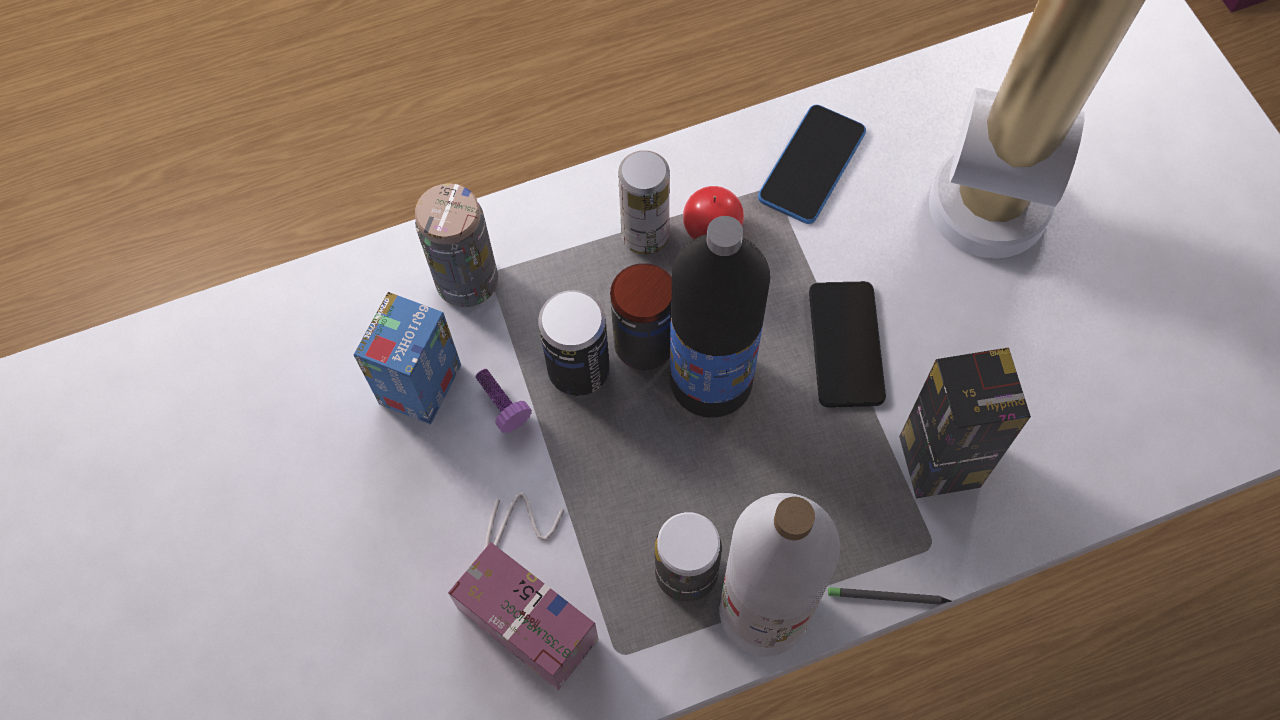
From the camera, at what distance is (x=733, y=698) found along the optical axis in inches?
77.40

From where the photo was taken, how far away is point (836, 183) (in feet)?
4.766

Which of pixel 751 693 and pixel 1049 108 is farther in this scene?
pixel 751 693

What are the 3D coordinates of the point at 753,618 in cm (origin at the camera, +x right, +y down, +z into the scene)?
(9.9, 22.5, 112.0)

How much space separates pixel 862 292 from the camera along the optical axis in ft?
4.569

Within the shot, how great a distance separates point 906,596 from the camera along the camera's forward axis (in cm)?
125.6

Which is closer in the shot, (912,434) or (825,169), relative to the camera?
(912,434)

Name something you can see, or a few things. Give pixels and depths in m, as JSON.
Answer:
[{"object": "can", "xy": [642, 315], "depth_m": 1.258}, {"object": "bottle", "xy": [717, 319], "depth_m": 1.132}]

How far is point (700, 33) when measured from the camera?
8.147 feet

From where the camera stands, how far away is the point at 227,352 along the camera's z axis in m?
1.383

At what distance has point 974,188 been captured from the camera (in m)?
1.370

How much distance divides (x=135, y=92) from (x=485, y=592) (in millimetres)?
1654

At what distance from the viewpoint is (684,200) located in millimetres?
1453

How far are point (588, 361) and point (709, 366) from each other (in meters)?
0.129

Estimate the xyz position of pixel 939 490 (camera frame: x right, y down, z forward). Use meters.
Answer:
(0.300, 0.131, 1.292)

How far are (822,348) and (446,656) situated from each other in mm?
499

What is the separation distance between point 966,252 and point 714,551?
0.477m

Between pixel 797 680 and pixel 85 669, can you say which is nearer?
pixel 85 669
